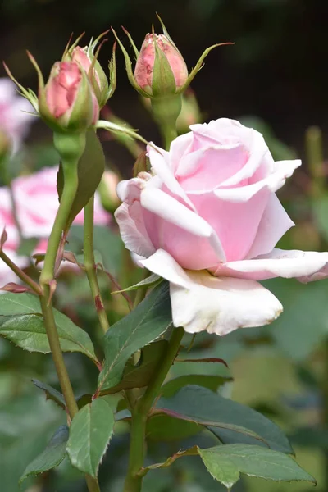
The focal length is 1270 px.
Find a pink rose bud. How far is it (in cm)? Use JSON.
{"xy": [68, 98], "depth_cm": 48.3}
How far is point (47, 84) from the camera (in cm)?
48.4
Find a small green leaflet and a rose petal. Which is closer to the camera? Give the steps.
Small green leaflet: pixel (220, 415), depth ≈ 60.6 cm
Rose petal: pixel (212, 299), depth ≈ 49.1 cm
Comparison: 49.1 < 60.6
Closer to the camera: rose petal
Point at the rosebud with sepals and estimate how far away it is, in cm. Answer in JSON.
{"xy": [94, 67], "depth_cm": 51.7}
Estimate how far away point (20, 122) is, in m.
1.235
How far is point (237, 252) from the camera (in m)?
0.515
